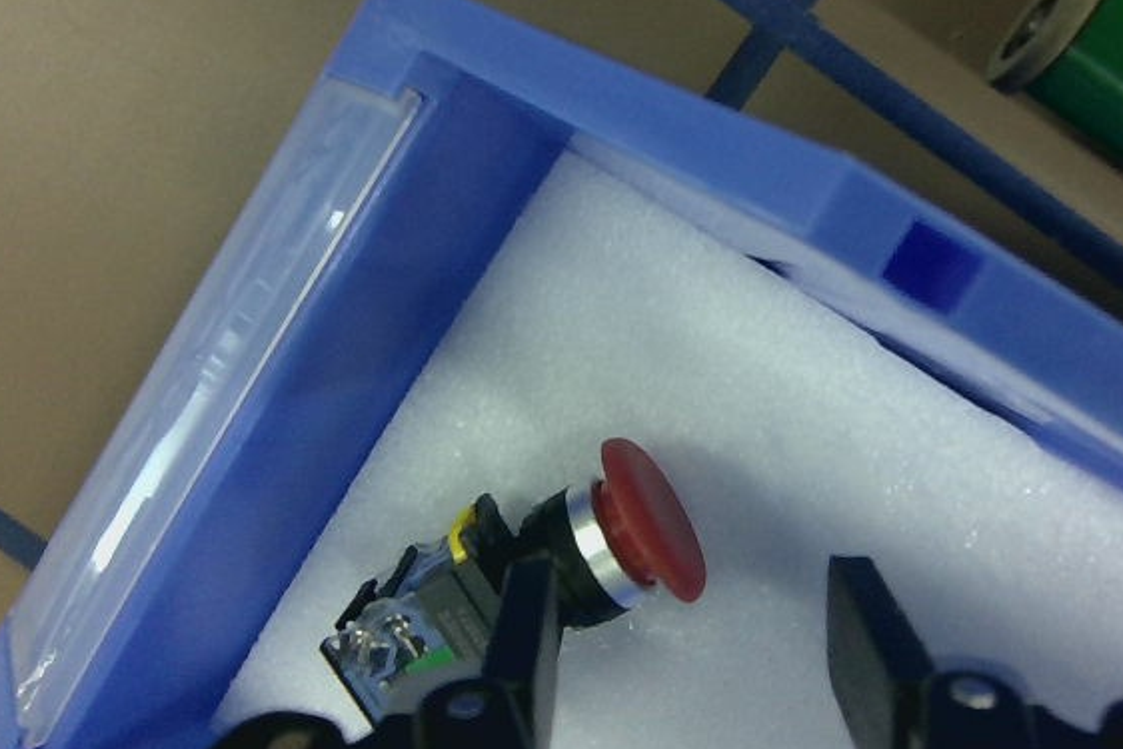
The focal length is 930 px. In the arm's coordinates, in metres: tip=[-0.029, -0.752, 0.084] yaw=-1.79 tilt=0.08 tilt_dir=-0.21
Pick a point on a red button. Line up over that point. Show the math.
Red button: at (584, 556)
Spot straight below the gripper: (679, 556)
Error right in the image ≈ -0.020 m
Error up in the image ≈ 0.001 m
Image right, in the arm's axes = (cos(yaw), sin(yaw)) = (cos(-1.79), sin(-1.79)) = (-0.217, -0.976)
Image up, in the arm's axes = (-sin(yaw), cos(yaw)) = (0.976, -0.217)
Move = error right × image right + error up × image up = -0.020 × (-0.217, -0.976) + 0.001 × (0.976, -0.217) = (0.005, 0.019) m
Goal = tip + move = (-0.029, -0.752) + (0.005, 0.019) = (-0.024, -0.733) m
Distance to move = √(0.005² + 0.019²) = 0.01965 m
Lined up already (within 0.02 m)? 0.01965 < 0.02, so yes
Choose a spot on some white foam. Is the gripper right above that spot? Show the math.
White foam: at (812, 398)
Spot straight below the gripper: (679, 556)
Error right in the image ≈ 0.034 m
Error up in the image ≈ 0.026 m
Image right, in the arm's axes = (cos(yaw), sin(yaw)) = (cos(-1.79), sin(-1.79)) = (-0.217, -0.976)
Image up, in the arm's axes = (-sin(yaw), cos(yaw)) = (0.976, -0.217)
Move = error right × image right + error up × image up = 0.034 × (-0.217, -0.976) + 0.026 × (0.976, -0.217) = (0.018, -0.039) m
Goal = tip + move = (-0.029, -0.752) + (0.018, -0.039) = (-0.011, -0.791) m
Distance to move = √(0.018² + (-0.039)²) = 0.043 m
Lined up (within 0.02 m)? 0.043 ≥ 0.02, so no
